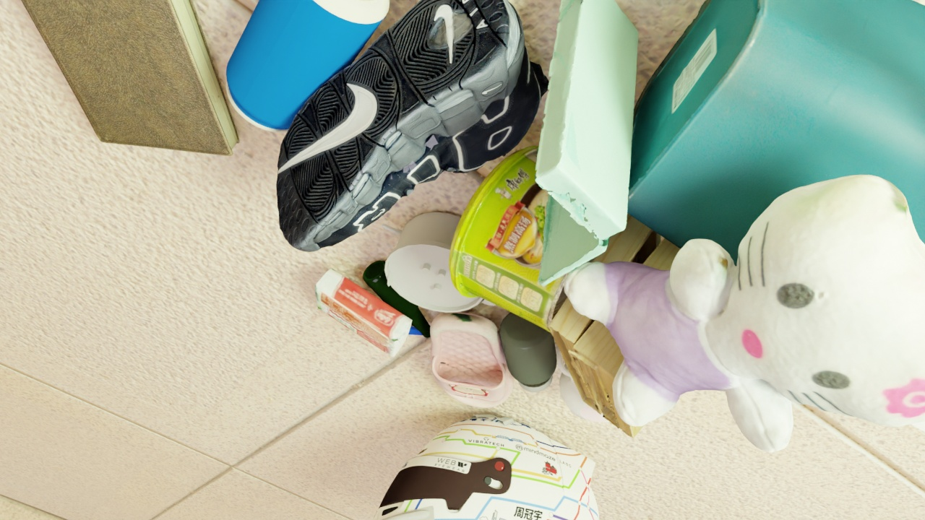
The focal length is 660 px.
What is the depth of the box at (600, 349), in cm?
59.4
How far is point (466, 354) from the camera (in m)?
0.79
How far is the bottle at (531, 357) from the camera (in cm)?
77.4
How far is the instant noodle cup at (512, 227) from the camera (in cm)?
55.6
